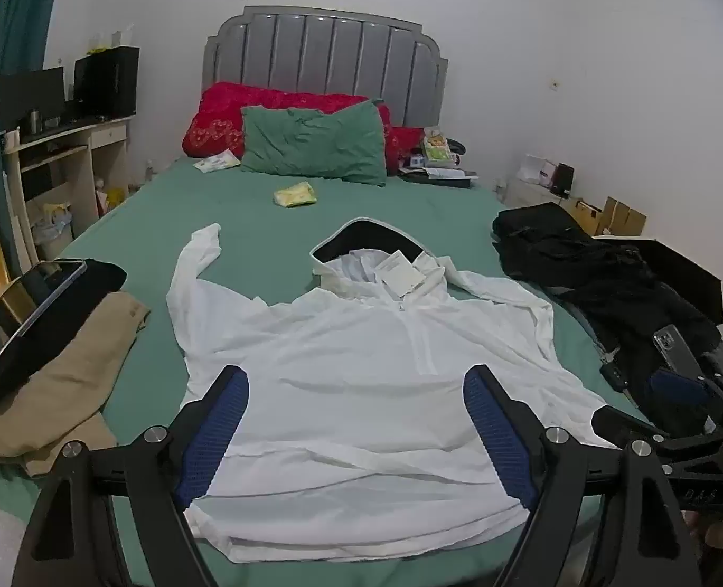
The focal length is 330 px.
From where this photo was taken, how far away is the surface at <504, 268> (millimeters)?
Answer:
734 mm
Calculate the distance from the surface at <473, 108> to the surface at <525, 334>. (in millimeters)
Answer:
1922 mm
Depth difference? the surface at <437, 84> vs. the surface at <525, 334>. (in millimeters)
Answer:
1143 mm
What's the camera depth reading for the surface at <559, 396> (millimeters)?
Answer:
384 mm
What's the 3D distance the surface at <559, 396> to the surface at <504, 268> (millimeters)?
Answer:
412 mm
